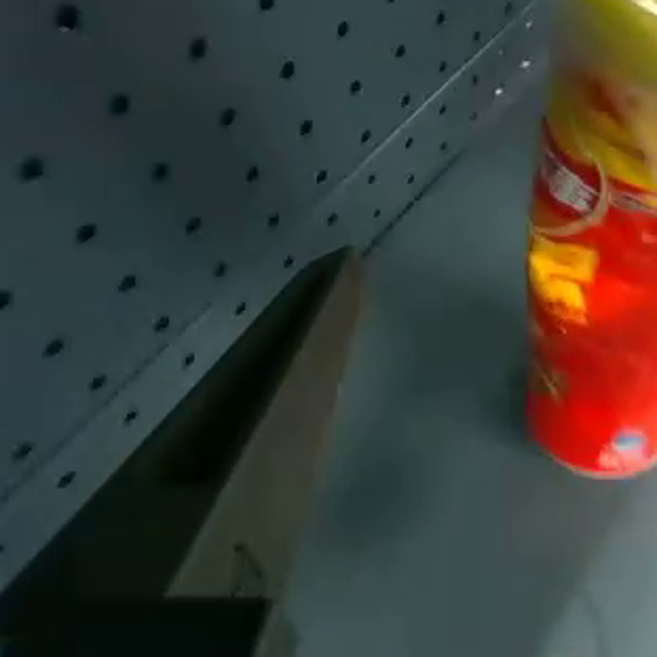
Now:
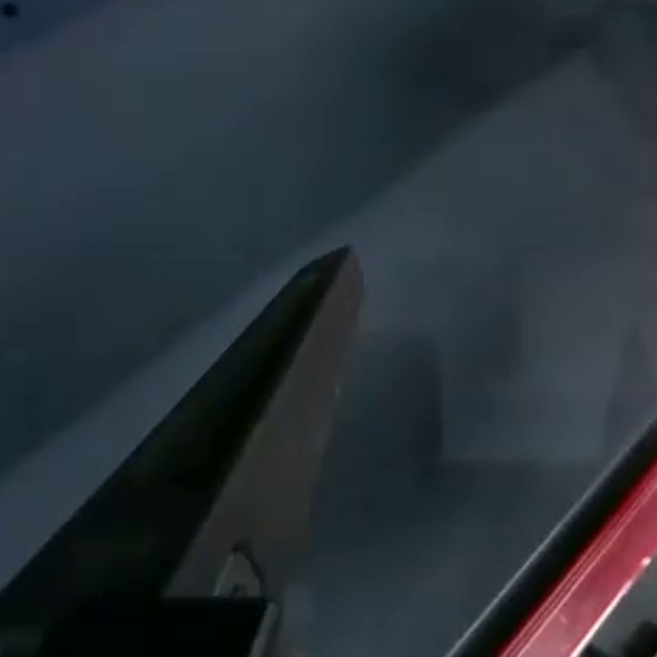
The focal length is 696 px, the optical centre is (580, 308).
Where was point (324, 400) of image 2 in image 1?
on the gripper
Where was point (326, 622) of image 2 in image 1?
out of view
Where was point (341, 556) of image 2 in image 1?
out of view
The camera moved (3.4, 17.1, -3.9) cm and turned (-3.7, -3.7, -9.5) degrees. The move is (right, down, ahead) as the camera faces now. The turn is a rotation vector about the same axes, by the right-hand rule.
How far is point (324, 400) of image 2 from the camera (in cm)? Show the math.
In image 1: it moves with the camera, so can't triangulate
Depth by eye ≈ 10.8 cm
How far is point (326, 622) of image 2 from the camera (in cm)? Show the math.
In image 1: out of view, so can't triangulate
Depth by eye ≈ 19.9 cm
